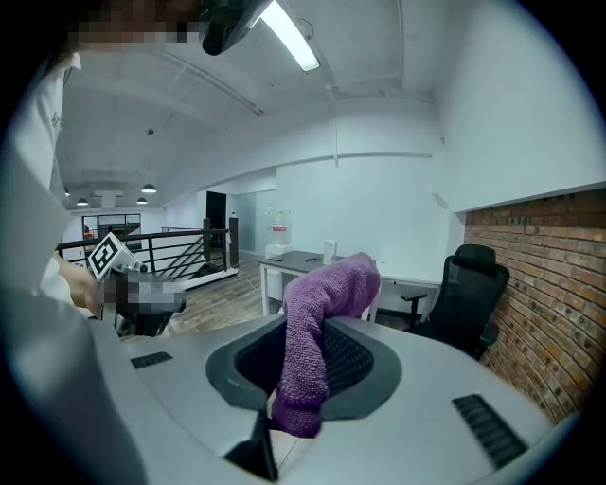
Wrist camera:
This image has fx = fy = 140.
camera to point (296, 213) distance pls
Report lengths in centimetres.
213.5 centimetres
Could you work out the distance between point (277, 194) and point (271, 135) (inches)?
46.9 inches
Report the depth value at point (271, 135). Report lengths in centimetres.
223.2 centimetres
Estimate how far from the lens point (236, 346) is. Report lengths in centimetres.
5.7 centimetres
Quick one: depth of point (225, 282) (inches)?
101.0 inches
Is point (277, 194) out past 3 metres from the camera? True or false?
False
